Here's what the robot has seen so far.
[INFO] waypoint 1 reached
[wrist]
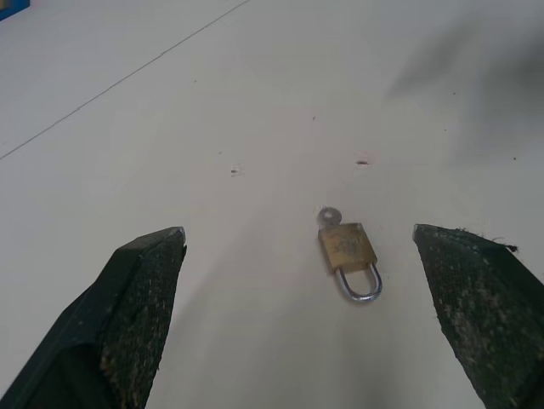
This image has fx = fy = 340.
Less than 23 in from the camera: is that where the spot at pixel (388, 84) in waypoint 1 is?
Yes

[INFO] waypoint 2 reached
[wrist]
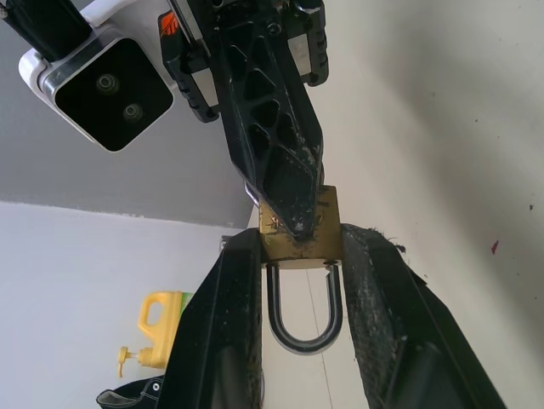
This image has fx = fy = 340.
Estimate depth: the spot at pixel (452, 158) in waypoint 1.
It's 8.1 in away.

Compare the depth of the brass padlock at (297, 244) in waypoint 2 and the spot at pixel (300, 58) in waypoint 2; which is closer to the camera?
It looks like the brass padlock at (297, 244) in waypoint 2 is nearer.

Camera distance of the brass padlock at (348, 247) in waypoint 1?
Approximately 6.6 in.

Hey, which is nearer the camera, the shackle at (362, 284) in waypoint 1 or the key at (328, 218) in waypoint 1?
The shackle, by the look of it.

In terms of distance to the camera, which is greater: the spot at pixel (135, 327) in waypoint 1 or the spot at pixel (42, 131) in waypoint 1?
The spot at pixel (42, 131) in waypoint 1 is deeper.

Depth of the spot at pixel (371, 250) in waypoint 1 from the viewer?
That's 6.6 in.

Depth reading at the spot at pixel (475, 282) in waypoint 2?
The camera is 6.7 in from the spot at pixel (475, 282) in waypoint 2.

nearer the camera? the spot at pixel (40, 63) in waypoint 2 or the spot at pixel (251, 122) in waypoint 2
It looks like the spot at pixel (251, 122) in waypoint 2 is nearer.

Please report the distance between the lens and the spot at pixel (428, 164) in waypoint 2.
Depth: 8.6 in.

